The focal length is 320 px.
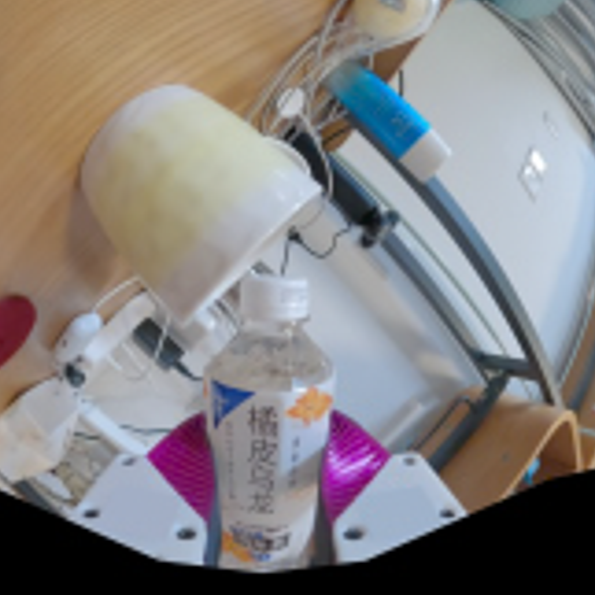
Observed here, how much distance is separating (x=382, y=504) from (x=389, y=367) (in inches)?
19.42

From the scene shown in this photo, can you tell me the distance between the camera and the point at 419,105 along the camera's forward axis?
0.574m

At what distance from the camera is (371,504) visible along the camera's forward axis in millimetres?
74

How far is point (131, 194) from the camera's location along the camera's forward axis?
101 mm

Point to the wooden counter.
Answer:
[35, 53]

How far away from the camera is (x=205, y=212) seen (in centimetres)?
9.8

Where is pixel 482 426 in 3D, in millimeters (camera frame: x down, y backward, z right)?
(214, -432, 308)

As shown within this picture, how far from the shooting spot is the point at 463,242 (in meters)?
0.330

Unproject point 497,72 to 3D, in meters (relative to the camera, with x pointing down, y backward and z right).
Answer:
(-0.634, -0.611, 0.614)

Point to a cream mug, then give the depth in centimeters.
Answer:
(194, 182), 9.8 centimeters

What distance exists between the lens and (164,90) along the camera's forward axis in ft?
0.347

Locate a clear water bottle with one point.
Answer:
(275,423)

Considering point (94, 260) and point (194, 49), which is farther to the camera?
point (94, 260)

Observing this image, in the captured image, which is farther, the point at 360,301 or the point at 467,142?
the point at 467,142

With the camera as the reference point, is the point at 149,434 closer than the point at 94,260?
No

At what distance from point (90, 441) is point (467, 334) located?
2.161 ft

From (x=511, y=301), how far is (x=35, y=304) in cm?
47.6

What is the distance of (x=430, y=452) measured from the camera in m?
0.463

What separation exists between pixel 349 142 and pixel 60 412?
24.03 inches

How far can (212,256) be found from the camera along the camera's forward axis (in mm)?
99
